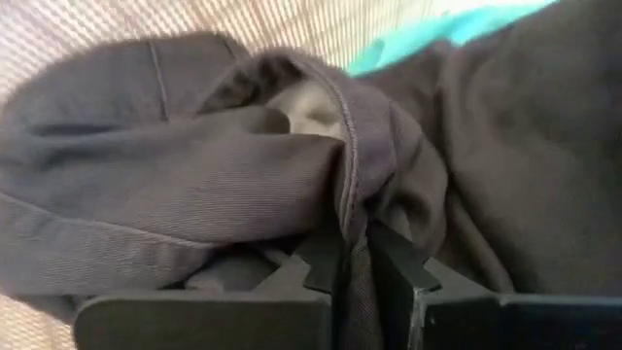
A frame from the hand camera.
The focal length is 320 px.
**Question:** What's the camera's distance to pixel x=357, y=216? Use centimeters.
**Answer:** about 8.8 centimeters

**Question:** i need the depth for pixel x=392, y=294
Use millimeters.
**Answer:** about 73 millimeters

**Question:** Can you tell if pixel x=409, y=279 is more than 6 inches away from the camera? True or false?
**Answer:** false

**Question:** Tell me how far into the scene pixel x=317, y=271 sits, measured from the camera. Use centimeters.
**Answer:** about 6.8 centimeters

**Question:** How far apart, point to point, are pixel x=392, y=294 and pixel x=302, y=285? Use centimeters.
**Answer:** about 2.4 centimeters

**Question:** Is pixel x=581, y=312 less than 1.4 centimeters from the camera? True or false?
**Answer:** false

